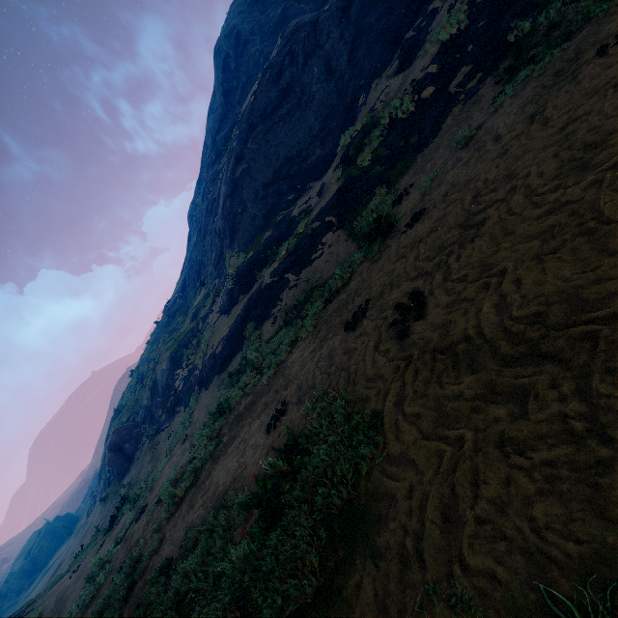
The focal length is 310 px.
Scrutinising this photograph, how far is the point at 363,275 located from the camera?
7.77 meters

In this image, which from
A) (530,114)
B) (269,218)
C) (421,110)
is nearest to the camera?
(530,114)

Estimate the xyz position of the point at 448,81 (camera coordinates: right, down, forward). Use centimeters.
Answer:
(465, -758, 1030)

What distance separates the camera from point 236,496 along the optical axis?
17.0ft

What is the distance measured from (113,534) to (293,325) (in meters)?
13.1

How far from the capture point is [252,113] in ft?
69.0

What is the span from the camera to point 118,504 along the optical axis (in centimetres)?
2003

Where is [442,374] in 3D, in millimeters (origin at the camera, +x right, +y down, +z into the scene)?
(1354, 660, 3129)

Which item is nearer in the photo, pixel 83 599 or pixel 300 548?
pixel 300 548

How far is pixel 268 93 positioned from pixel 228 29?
2077cm

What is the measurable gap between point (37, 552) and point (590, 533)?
80154 mm

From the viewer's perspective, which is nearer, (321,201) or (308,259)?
(308,259)

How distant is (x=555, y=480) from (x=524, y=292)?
1.72 metres

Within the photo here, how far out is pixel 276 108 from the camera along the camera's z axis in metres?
19.7

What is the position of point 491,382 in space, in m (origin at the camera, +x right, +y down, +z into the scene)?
(1.53, 0.62, 2.59)

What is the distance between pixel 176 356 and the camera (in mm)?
23922

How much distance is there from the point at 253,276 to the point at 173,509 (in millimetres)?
11626

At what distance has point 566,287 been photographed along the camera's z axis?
2.61 metres

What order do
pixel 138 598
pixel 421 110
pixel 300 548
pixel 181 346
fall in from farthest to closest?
1. pixel 181 346
2. pixel 421 110
3. pixel 138 598
4. pixel 300 548

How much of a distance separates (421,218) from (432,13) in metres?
12.0

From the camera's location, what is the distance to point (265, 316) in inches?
558

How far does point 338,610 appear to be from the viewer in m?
2.38

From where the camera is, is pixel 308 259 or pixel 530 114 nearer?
pixel 530 114
